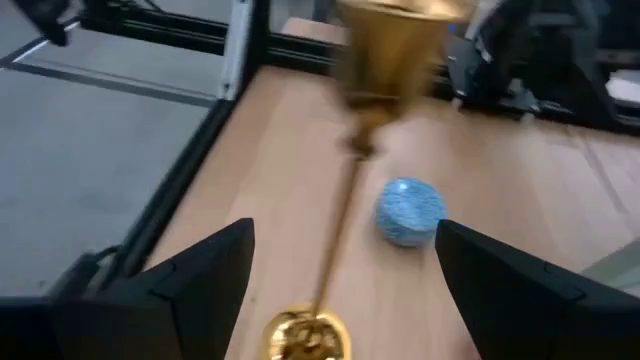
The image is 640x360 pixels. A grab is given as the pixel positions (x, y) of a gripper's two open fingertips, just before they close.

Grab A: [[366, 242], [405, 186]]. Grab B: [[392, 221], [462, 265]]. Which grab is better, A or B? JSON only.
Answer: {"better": "A", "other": "finger_hits_object"}

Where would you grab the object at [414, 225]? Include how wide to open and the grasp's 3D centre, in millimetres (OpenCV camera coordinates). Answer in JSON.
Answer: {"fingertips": [[365, 200], [442, 241]], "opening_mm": 82, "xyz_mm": [82, 39, 316]}

